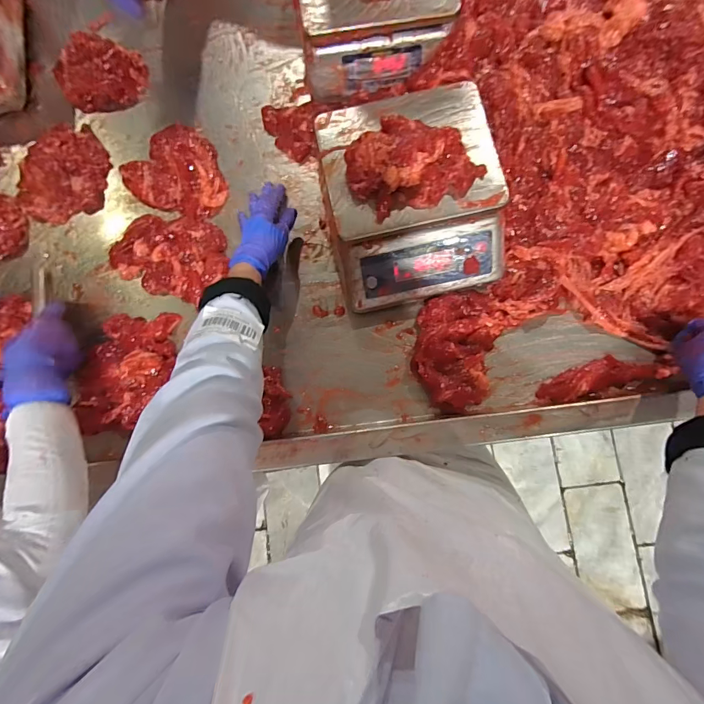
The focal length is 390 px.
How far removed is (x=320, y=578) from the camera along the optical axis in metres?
0.216

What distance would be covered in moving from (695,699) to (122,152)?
0.876m

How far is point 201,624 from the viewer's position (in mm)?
186

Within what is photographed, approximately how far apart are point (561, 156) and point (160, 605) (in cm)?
66.4

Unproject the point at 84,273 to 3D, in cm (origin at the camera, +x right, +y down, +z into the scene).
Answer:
(-43.1, -12.7, 62.8)

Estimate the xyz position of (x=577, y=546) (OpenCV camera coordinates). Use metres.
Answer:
(0.734, 0.635, 1.270)

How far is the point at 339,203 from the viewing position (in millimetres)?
505

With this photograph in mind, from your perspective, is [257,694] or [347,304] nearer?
[257,694]

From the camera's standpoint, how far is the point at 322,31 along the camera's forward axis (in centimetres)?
54.1

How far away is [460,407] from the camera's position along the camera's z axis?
546 millimetres

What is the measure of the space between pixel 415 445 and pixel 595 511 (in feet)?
3.593

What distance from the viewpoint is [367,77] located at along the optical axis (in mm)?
603

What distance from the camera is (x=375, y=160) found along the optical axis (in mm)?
466

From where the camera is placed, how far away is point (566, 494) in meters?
1.277

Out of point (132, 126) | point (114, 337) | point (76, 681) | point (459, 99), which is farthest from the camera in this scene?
point (132, 126)

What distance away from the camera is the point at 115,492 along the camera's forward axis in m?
0.240

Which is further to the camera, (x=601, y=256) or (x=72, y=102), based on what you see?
(x=72, y=102)

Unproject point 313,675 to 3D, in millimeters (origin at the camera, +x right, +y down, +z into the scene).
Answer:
(-16, 137, 165)

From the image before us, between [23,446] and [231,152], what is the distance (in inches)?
20.15

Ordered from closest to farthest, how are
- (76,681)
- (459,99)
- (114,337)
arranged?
(76,681) → (459,99) → (114,337)

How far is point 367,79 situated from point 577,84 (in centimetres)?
30.0

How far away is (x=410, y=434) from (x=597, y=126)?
0.494 meters

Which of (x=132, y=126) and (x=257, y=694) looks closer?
(x=257, y=694)
